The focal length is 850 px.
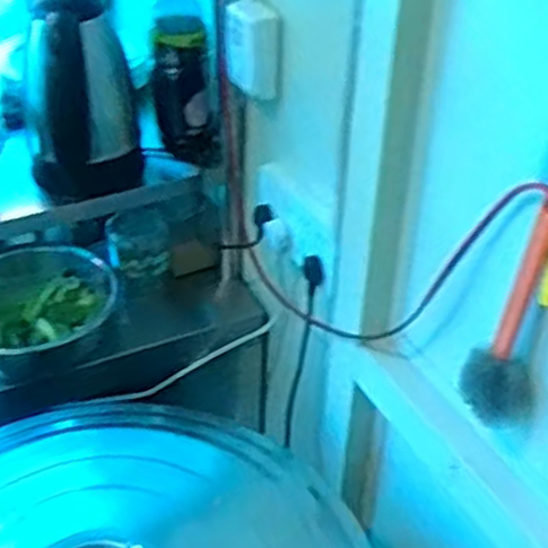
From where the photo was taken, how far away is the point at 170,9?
3.712 feet

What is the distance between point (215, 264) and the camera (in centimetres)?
127.5

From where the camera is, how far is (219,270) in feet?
4.160

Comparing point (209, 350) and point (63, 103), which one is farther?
point (209, 350)

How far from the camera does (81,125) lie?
1.069 meters

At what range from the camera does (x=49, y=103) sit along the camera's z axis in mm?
1062

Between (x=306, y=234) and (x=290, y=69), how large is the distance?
0.654 feet

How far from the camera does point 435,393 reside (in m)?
0.940

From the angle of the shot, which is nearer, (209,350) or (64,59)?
(64,59)

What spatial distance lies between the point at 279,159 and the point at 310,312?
0.665ft

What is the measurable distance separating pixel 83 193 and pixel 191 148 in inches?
6.74

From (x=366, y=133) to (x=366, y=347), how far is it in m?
0.234

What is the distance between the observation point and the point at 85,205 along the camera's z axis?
1.098 meters

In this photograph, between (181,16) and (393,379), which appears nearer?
(393,379)

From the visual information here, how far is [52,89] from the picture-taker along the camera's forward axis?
3.421ft

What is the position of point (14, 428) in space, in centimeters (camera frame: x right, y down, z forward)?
(-29.6, 17.7, 95.5)

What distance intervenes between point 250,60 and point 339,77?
200mm

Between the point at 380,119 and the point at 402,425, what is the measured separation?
1.182 feet

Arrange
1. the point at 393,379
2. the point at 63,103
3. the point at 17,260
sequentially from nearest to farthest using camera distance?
the point at 393,379 < the point at 63,103 < the point at 17,260

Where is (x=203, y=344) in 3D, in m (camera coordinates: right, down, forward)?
(-0.099, 0.099, 1.202)

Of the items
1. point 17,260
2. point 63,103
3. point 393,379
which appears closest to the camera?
point 393,379

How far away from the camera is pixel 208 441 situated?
975 mm

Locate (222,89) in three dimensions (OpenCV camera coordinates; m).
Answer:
(-0.069, -0.246, 1.126)
